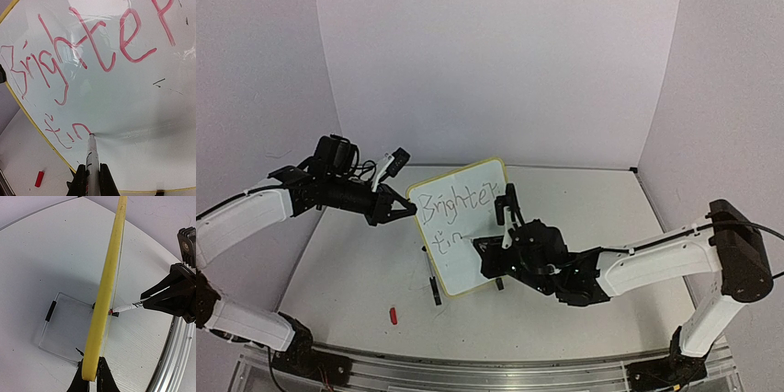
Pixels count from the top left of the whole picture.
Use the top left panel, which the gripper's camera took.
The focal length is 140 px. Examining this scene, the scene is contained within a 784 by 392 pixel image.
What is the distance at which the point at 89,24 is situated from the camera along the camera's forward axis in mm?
87

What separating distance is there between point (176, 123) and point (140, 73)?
0.176 ft

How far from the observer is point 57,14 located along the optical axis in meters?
0.089

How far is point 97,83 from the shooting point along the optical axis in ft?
0.363

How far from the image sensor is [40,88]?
0.434ft

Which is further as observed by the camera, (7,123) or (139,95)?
(7,123)

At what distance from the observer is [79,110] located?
0.431 ft

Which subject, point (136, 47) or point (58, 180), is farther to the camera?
point (58, 180)

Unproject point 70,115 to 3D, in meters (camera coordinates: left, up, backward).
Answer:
(0.027, -0.017, -0.138)

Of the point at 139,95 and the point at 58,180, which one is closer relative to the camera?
the point at 139,95

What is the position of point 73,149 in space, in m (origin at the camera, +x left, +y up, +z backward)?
(0.031, -0.066, -0.171)

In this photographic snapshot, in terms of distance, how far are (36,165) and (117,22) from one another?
0.373 metres

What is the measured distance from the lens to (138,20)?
0.077 m

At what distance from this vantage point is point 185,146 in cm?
11.5

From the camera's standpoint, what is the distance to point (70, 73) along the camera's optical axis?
113mm

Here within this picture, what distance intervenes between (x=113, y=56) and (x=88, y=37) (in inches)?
0.88

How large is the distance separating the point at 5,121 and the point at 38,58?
53.8 cm
